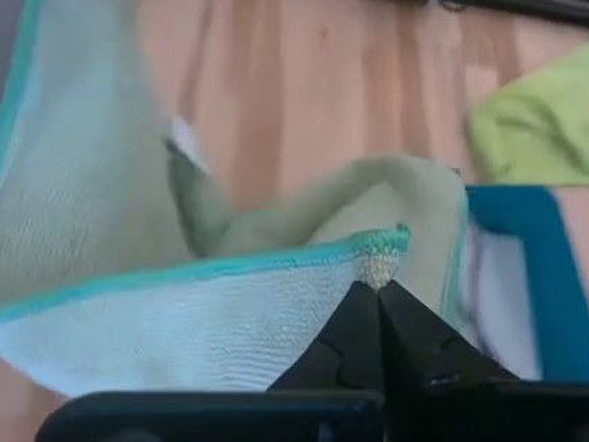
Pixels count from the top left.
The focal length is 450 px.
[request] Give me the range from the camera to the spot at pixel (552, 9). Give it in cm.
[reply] 59.4 cm
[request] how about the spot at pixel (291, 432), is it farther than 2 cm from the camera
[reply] yes
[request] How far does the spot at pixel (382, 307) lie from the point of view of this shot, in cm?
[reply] 8.8 cm
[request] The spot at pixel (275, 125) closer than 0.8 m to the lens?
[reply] yes
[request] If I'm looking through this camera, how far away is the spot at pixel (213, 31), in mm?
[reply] 508 mm
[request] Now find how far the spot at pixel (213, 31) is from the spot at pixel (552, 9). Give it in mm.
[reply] 460 mm
